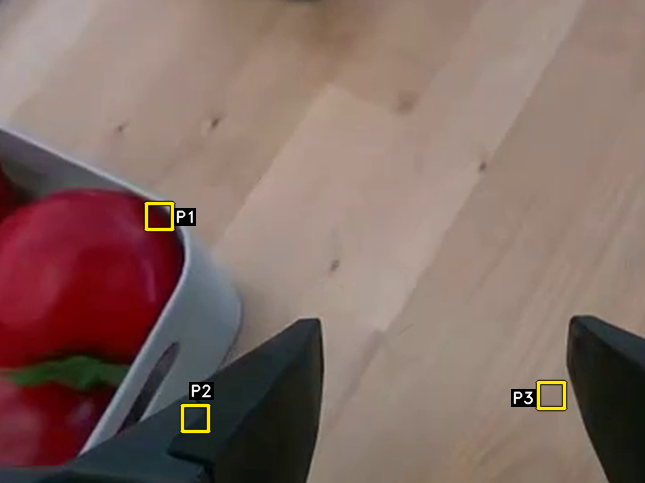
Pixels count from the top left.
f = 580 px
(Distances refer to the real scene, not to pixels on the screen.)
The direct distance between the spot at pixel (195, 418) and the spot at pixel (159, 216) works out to 6in.
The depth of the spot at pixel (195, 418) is 3in.
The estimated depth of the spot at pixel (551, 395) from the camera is 9in.
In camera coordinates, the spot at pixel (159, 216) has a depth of 8in.
